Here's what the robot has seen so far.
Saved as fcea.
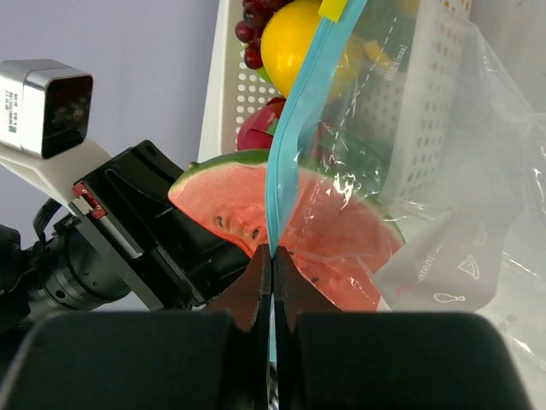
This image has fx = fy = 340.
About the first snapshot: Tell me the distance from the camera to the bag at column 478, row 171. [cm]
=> 23.5 cm
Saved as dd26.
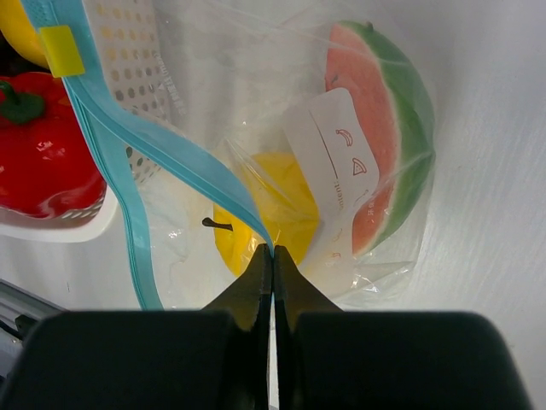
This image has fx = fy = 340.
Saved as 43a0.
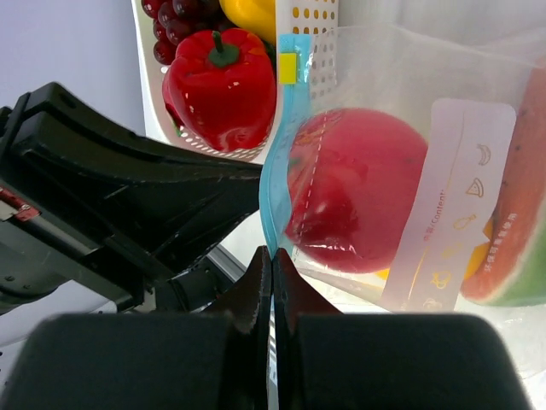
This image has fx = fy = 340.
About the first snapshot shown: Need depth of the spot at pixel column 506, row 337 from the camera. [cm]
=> 22.6 cm
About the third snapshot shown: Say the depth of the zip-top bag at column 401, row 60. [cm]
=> 24.2 cm
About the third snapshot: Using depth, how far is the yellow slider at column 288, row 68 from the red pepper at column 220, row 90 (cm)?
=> 6.2 cm
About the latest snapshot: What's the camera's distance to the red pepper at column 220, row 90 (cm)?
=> 21.2 cm
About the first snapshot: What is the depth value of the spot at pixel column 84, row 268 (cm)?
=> 19.9 cm
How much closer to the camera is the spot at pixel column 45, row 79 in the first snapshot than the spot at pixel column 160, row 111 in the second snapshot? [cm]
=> 9.8 cm
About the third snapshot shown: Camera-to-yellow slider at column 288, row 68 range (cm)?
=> 16.6 cm
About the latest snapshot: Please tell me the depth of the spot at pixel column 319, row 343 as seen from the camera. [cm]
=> 3.2 cm
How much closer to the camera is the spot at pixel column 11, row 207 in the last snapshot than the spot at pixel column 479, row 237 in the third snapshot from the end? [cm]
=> 12.6 cm
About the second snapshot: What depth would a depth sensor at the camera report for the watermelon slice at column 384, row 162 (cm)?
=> 20.2 cm
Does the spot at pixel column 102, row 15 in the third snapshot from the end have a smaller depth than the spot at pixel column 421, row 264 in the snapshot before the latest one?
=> No
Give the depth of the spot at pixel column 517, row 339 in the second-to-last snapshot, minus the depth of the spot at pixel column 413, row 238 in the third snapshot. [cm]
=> 5.5 cm
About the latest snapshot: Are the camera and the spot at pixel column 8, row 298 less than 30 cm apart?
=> Yes
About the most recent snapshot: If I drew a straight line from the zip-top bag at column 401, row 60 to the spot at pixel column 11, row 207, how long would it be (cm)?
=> 24.8 cm
